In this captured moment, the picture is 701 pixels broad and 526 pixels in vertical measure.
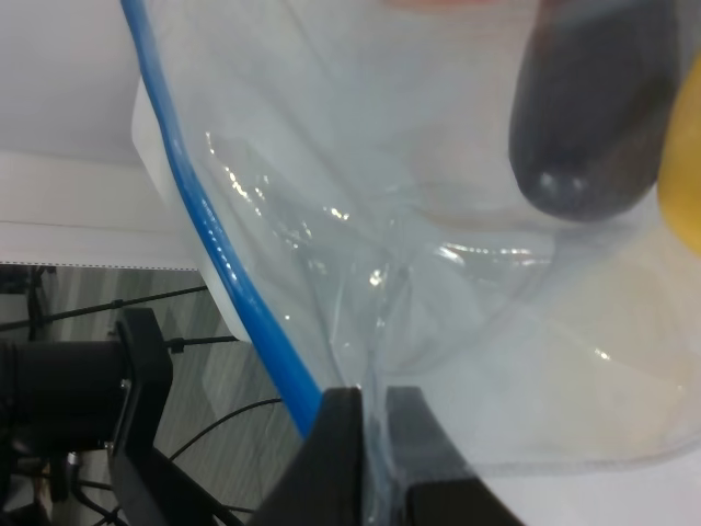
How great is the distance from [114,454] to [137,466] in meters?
0.036

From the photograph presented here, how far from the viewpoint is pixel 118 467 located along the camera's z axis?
619 mm

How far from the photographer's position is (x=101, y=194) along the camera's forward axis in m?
1.434

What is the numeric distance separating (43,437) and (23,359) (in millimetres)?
69

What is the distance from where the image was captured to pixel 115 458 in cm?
62.2

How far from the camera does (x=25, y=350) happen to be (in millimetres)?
581

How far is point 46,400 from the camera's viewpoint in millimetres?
570

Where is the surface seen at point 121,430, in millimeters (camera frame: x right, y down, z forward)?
(-207, 149, 608)

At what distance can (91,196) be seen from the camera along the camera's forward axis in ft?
4.714

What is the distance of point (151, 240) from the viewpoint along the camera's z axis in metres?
1.635

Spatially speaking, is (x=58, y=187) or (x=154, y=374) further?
(x=58, y=187)

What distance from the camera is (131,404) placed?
59.4 centimetres

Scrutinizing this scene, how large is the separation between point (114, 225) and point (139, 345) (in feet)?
3.375

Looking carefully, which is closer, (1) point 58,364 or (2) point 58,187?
(1) point 58,364

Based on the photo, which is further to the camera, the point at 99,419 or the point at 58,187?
the point at 58,187

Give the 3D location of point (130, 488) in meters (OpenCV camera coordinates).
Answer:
(-0.196, 0.199, 0.601)
